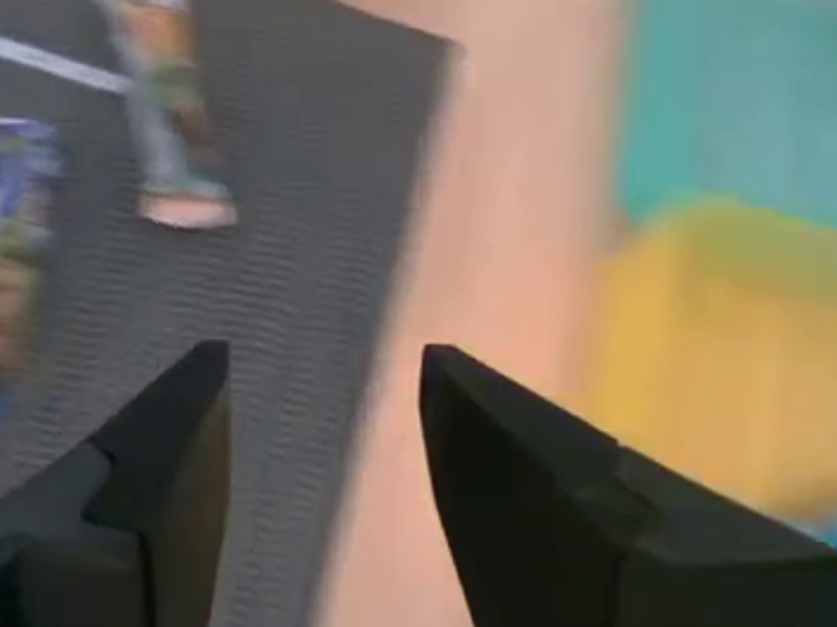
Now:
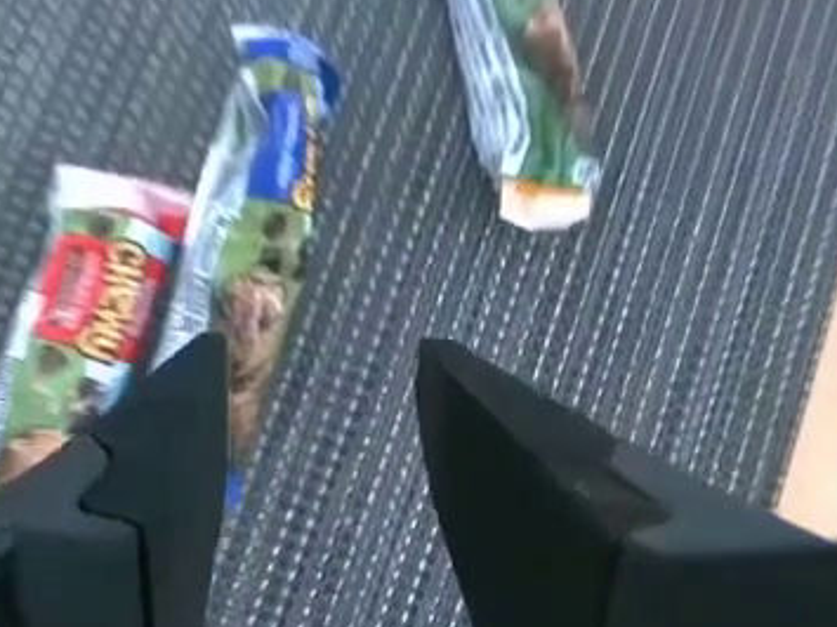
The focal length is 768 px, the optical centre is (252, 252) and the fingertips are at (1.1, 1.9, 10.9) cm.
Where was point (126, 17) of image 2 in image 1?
out of view
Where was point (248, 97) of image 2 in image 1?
out of view
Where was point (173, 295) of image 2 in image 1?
out of view
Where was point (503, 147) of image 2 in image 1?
[155, 177]
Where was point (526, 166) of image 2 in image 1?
[173, 187]
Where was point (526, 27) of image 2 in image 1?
[175, 106]
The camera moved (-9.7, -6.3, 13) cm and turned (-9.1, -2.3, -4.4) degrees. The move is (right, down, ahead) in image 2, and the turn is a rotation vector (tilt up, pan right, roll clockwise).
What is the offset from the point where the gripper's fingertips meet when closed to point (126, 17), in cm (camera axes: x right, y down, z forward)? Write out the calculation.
Same point in image 1: out of view, so can't triangulate
Depth ≈ 22.9 cm
Right of the camera = (x - centre x) · depth / focal length = (126 - 252) · 22.9 / 768 = -3.8 cm
Down from the camera = (y - centre y) · depth / focal length = (17 - 252) · 22.9 / 768 = -7.0 cm
Offset = (right, down, depth) - fingertips = (-3.8, -7.0, 22.9) - (1.1, 1.9, 10.9) = (-4.9, -8.9, 12.0) cm
If I closed now, would that point be between the fingertips? no
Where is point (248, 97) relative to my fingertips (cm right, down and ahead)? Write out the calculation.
Same point in image 1: out of view, so can't triangulate
Depth ≈ 20.4 cm
Right of the camera = (x - centre x) · depth / focal length = (248 - 252) · 20.4 / 768 = -0.1 cm
Down from the camera = (y - centre y) · depth / focal length = (97 - 252) · 20.4 / 768 = -4.1 cm
Offset = (right, down, depth) - fingertips = (-0.1, -4.1, 20.4) - (1.1, 1.9, 10.9) = (-1.2, -6.0, 9.5) cm
If I closed now, would that point be between the fingertips? no
